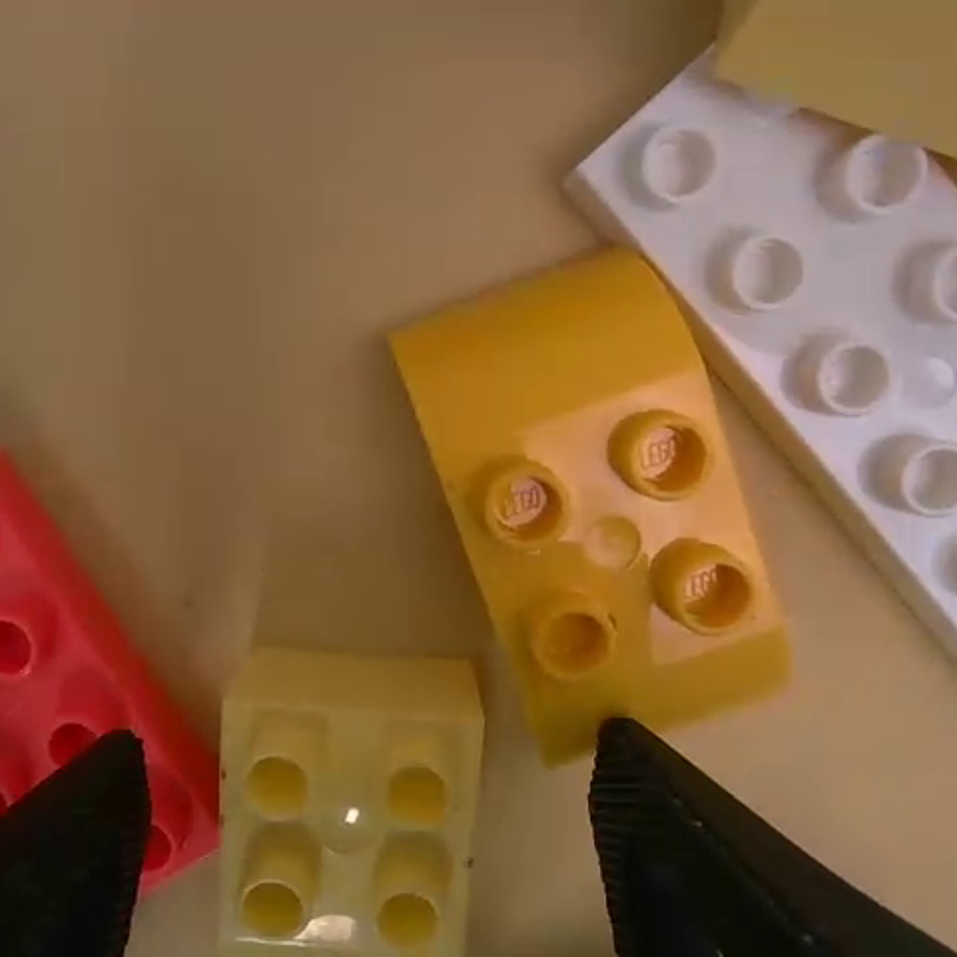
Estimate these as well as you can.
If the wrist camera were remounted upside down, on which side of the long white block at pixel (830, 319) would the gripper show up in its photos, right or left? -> right
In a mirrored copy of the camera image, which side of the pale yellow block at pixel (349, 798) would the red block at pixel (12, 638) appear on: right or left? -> right
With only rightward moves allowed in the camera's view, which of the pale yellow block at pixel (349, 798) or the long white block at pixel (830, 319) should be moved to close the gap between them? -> the pale yellow block
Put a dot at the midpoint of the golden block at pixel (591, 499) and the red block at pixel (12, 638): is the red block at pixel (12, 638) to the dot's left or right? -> left
